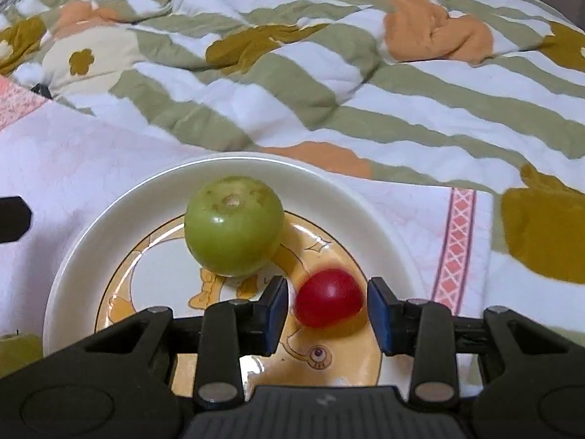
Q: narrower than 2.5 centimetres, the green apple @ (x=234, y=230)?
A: no
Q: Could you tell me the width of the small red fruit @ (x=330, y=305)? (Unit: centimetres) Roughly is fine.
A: 3 centimetres
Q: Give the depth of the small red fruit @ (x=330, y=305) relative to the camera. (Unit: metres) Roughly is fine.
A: 0.16 metres
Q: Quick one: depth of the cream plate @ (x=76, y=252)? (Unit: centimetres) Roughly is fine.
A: 18 centimetres
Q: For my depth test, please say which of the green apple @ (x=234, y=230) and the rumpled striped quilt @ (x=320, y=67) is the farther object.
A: the rumpled striped quilt
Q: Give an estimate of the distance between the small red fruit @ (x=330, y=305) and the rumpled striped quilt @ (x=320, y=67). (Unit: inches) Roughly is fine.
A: 18 inches
